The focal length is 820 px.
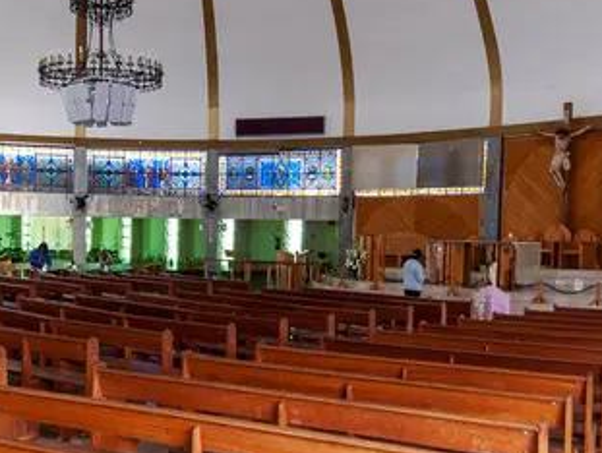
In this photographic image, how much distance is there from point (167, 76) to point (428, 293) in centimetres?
909

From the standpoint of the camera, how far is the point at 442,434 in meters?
3.31

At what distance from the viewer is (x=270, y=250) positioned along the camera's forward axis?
80.9ft

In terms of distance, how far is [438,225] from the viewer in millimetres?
19821

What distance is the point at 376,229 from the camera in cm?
2039

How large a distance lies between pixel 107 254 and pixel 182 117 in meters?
4.50

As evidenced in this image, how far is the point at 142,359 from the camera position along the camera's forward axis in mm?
7489

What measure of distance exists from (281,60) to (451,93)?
412 centimetres

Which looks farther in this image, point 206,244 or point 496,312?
point 206,244

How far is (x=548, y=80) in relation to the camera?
59.5 feet

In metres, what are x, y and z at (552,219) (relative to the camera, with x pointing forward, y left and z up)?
(18.21, -5.26, 0.11)

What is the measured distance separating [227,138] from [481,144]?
6.26 m

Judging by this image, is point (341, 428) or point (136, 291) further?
point (136, 291)

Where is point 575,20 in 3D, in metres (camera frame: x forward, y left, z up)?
(17.28, -5.33, 4.02)

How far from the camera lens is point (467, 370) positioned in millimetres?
4591

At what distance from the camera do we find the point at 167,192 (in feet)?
70.9

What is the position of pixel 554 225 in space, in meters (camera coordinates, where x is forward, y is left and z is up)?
(18.10, -5.26, -0.01)

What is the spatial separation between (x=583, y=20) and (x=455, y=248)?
527 cm

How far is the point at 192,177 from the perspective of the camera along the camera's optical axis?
21.7 metres

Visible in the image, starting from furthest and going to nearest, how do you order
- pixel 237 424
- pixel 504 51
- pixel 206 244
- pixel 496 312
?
pixel 206 244 → pixel 504 51 → pixel 496 312 → pixel 237 424

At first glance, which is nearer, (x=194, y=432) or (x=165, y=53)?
(x=194, y=432)

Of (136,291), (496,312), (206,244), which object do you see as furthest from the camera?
(206,244)

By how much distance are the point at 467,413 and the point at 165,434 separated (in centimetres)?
154
